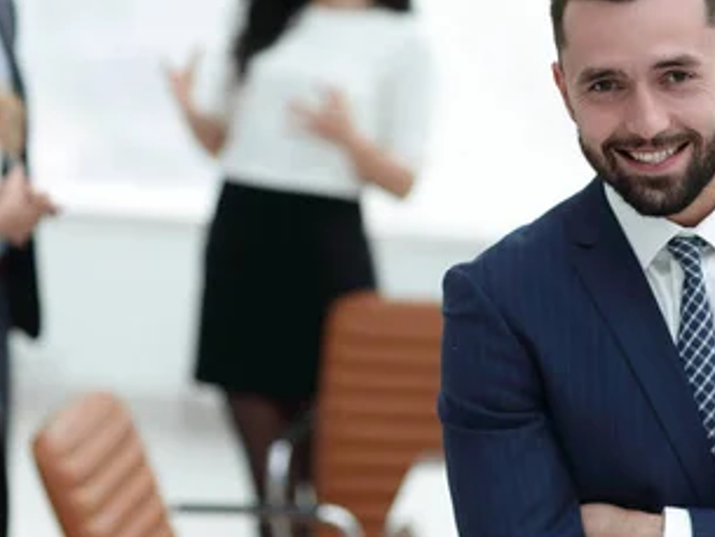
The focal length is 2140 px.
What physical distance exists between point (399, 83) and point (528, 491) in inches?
93.4

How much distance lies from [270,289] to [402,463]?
1.89 ft

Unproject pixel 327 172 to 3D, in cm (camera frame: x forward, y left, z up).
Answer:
(425, 6, 19)

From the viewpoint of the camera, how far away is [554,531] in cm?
197

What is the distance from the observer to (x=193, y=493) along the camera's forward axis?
5791mm

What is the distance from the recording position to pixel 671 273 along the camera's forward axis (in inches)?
78.0

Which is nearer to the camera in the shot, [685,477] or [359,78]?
[685,477]

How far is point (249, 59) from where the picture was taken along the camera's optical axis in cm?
433

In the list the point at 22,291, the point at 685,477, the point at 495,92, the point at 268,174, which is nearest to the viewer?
the point at 685,477

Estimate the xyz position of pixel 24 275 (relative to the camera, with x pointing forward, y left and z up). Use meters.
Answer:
(3.55, 0.55, -0.01)

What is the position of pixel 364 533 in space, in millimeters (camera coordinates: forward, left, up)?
(3882, -13, -480)

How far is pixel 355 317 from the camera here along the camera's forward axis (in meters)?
3.83

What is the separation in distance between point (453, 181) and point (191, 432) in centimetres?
111

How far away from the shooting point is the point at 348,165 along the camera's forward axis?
4.24 meters

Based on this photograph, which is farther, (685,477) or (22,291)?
(22,291)

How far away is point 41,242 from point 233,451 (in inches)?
36.0

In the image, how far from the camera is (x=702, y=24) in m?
1.83

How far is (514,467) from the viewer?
197 centimetres

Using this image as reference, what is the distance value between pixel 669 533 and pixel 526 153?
4144 millimetres

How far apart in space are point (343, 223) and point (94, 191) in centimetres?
251

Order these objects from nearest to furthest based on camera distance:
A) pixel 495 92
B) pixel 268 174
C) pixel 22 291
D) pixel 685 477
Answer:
pixel 685 477
pixel 22 291
pixel 268 174
pixel 495 92

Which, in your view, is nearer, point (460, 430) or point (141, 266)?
point (460, 430)

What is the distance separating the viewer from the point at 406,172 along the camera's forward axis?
165 inches
